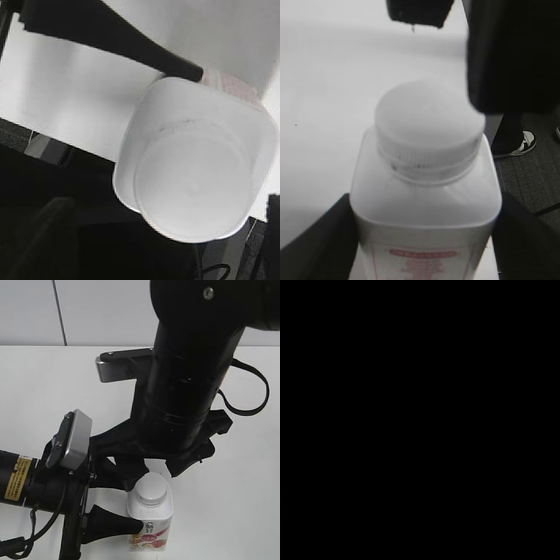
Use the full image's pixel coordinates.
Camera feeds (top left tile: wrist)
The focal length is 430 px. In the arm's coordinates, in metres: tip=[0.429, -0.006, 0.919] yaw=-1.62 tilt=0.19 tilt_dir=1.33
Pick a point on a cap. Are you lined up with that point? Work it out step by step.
Cap: at (195, 175)
Spot straight below the gripper: (182, 190)
Error right in the picture ≈ 0.004 m
Error up in the picture ≈ 0.004 m
Picture right, in the arm's axes = (cos(yaw), sin(yaw)) = (cos(-1.62), sin(-1.62)) = (-0.049, -0.999)
Picture up, in the arm's axes = (-sin(yaw), cos(yaw)) = (0.999, -0.049)
Move = error right · picture right + error up · picture up = 0.004 · (-0.049, -0.999) + 0.004 · (0.999, -0.049) = (0.004, -0.004) m
New position = tip + move = (0.429, -0.006) + (0.004, -0.004) = (0.433, -0.010) m
Distance to move = √(0.004² + (-0.004)²) = 0.006 m
Lined up (within 0.02 m)? 0.006 < 0.02, so yes
